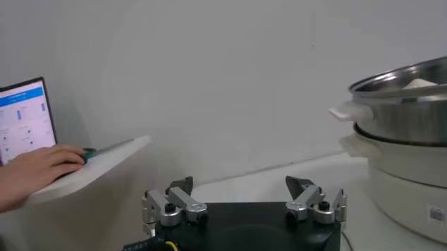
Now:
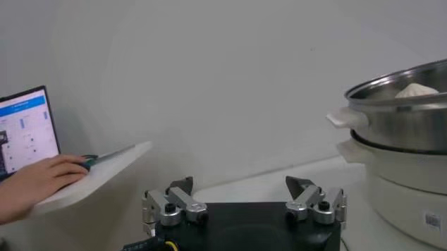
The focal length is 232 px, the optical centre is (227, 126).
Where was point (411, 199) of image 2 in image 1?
[415, 193]
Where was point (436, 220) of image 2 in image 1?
[441, 214]
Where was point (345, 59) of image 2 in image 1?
[347, 56]
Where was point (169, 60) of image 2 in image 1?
[170, 53]
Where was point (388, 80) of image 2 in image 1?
[392, 75]
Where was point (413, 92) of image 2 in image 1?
[418, 86]
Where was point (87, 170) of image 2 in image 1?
[84, 161]
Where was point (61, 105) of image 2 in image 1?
[60, 97]
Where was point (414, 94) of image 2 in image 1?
[419, 87]
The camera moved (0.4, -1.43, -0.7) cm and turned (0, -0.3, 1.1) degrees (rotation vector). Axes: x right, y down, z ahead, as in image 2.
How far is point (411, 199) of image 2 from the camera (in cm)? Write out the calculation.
Match in image 1: (415, 193)
Lens distortion: small
Without the rotation = (415, 193) rotated by (0, 0.3, -1.1) degrees = (418, 190)
Disparity in y = 190 - 199 = -9 px, too small to triangulate
Estimated depth ≈ 31.4 cm
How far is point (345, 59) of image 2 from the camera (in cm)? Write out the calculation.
Match in image 1: (347, 56)
Lens distortion: small
Without the rotation = (347, 56) rotated by (0, 0.3, -1.1) degrees = (347, 54)
Disparity in y = 54 - 59 = -5 px, too small to triangulate
Estimated depth ≈ 64.4 cm
